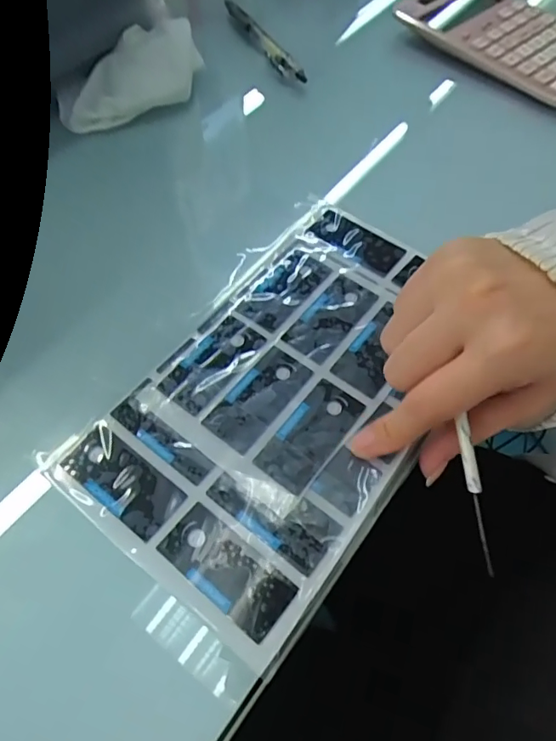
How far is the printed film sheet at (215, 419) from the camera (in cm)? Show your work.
Edges: (420, 257), (139, 565)
Actual span: about 21.9 cm
Span in pixels = sqrt((420 - 139)^2 + (565 - 257)^2) = 417 px
Focal length: about 510 px
Depth = focal length * actual span / span in pixels = 510 * 21.9 / 417 = 26.8 cm
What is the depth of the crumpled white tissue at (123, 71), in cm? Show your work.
Edges: (57, 107), (200, 54)
Actual span: about 11.9 cm
Span in pixels = sqrt((200 - 57)^2 + (107 - 54)^2) = 153 px
Depth = focal length * actual span / span in pixels = 510 * 11.9 / 153 = 39.7 cm
